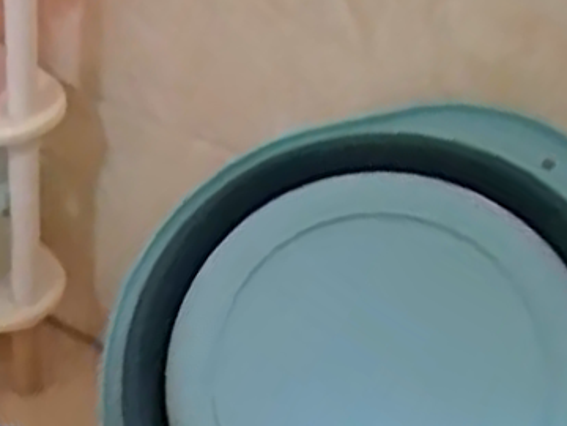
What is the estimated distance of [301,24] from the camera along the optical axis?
835mm

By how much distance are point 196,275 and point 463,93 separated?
0.24 meters

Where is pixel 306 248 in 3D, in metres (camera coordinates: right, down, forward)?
(0.015, 0.024, 0.733)

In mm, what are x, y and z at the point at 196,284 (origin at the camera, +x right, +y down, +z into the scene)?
(-61, 50, 739)

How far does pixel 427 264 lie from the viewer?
2.363 ft

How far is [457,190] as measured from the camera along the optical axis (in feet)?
2.41

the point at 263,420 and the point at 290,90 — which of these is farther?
the point at 290,90

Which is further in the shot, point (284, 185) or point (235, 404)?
point (284, 185)

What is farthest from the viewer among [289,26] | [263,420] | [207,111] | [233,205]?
[207,111]

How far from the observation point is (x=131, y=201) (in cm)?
104.0

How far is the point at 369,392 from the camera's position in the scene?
0.70 m

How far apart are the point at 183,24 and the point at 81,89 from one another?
158 millimetres

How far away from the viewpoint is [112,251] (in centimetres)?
108.0

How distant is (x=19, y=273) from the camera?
1.00 metres

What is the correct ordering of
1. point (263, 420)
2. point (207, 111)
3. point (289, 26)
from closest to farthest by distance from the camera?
point (263, 420) → point (289, 26) → point (207, 111)

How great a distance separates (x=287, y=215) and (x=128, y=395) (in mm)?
164

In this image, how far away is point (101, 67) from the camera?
99.3cm

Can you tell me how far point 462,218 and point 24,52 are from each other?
39.0cm

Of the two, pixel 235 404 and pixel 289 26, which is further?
pixel 289 26

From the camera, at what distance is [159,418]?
0.71 meters

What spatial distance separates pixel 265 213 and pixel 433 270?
12.1 centimetres

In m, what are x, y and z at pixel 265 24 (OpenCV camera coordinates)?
(-0.015, -0.149, 0.858)
